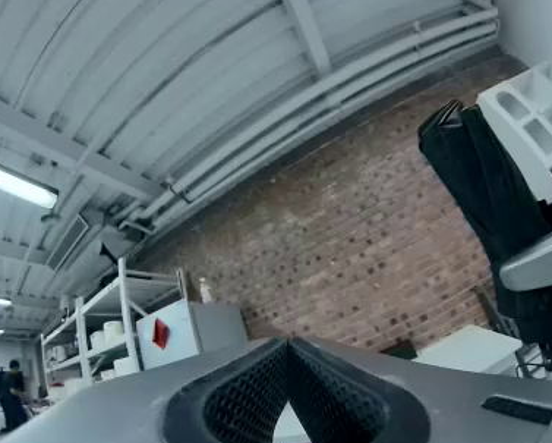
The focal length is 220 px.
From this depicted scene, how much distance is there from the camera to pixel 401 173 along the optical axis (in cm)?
140.2

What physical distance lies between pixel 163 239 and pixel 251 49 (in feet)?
6.453

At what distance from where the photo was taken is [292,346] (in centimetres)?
9.5

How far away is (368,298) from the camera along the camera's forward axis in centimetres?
127.5

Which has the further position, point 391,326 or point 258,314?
point 258,314

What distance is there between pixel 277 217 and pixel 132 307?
1.260 meters

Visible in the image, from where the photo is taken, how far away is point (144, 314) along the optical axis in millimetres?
1277

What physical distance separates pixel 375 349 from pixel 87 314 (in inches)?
94.81

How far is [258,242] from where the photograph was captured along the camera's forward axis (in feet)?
5.657

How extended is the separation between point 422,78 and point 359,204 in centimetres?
131.5

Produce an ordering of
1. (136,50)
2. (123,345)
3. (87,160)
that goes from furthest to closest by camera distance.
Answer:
(87,160) > (123,345) > (136,50)

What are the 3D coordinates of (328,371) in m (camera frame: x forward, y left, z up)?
(0.073, -0.020, -0.057)

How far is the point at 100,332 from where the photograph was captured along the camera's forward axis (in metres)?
1.437

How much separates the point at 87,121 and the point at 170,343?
165.4 centimetres

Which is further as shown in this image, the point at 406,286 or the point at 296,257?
the point at 296,257

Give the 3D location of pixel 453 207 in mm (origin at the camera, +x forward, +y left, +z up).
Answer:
(1197, -1139, 99)

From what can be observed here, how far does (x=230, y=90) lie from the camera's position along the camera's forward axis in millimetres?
1566

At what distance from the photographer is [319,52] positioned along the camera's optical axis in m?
1.281

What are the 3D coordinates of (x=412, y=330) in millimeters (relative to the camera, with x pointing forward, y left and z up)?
(1106, -812, -647)

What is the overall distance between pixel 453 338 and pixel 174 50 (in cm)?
244.2

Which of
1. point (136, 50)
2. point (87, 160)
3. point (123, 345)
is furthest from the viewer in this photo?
point (87, 160)

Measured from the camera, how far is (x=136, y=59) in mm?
1110
